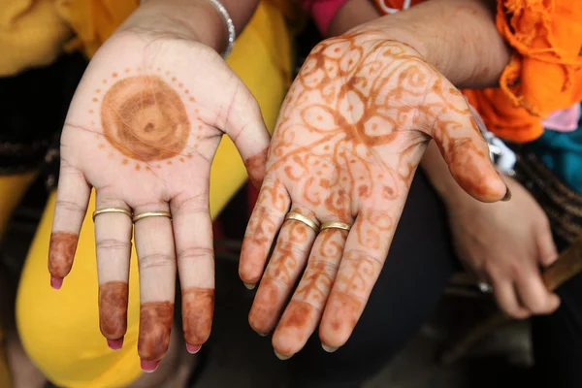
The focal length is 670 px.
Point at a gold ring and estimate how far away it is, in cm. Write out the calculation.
Position in the image: (112, 210)
Endpoints: (93, 212), (130, 211)
Size in the image = √((130 - 93)² + (212 - 211)²) = 37 px
Physical size ≈ 1.9 cm
Depth = focal length × physical size / size in the image = 670 × 1.9 / 37 = 34.4 cm
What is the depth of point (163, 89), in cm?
36.1
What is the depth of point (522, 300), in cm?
42.3
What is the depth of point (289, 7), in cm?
46.9
